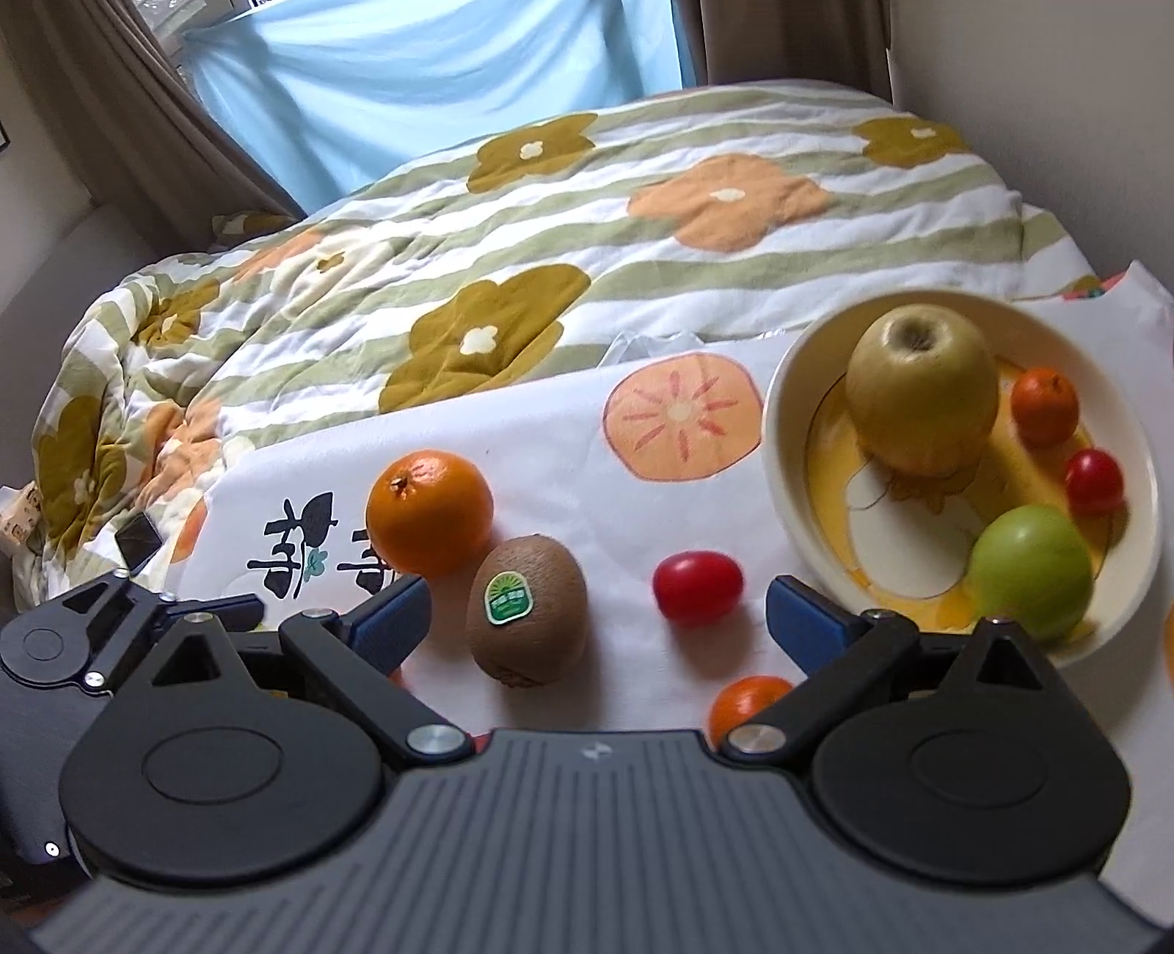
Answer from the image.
If this photo were mirrored by mistake, on which side of the red tomato at (698,584) would the green apple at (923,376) appear, left or right?
A. left
B. right
Answer: A. left
Which has less clearance from the photo's top edge, the red tomato at (698,584) or the green apple?
A. the red tomato
B. the green apple
Answer: B. the green apple
Calling sorted(objects, key=lambda o: o.y) on pixel coordinates with y pointing down, which is first, the kiwi or the green apple?
A. the kiwi
B. the green apple
Answer: B. the green apple
Suppose a robot must pull the green apple, not push it, so it ends up further off-centre in the image. Which side of the green apple should the gripper hold, right or left?
A. left
B. right
Answer: B. right
If this image were projected onto a see-through screen, is the bowl at (882,538) on the right or left for viewers behind the screen?
A. left
B. right
Answer: A. left
